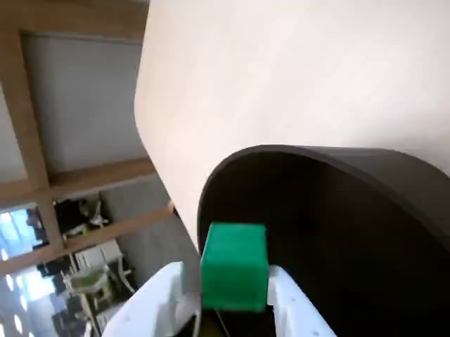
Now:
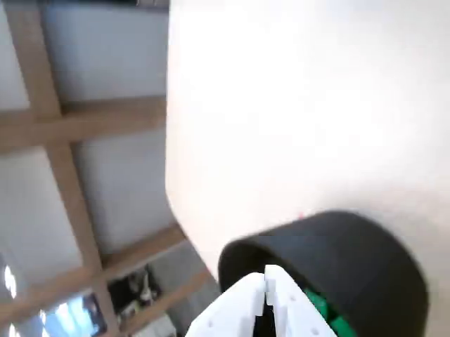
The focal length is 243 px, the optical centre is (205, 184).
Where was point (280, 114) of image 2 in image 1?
[348, 15]
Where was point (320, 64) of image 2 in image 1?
out of view
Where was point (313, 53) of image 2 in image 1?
out of view
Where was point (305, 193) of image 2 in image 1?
[345, 135]
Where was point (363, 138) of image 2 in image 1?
out of view
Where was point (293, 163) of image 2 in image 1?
[343, 91]
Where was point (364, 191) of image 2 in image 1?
[438, 142]
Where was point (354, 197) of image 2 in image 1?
[418, 149]
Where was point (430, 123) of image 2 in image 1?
out of view
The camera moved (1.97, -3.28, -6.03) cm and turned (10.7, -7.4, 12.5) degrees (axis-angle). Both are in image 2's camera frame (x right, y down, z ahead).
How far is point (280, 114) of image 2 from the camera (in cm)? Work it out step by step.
In image 1: (348, 15)
Lens distortion: small
Corrected for the turn = (348, 15) rotated by (-10.7, 7.4, -12.5) degrees = (338, 38)
Shift in y = 38 - 114 = -76 px
Pixels from centre = 38 - 184 = -146 px
Depth = (focal length * move down - pixels from centre * move ahead) / shift = (243 * (-3.28) - (-146) * (-6.03)) / (-76) = (-797.04 - 880.38) / (-76) = -1677.42 / (-76) = 22.1 cm
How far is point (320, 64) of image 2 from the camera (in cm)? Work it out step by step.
In image 1: out of view, so can't triangulate
Depth: about 17.9 cm
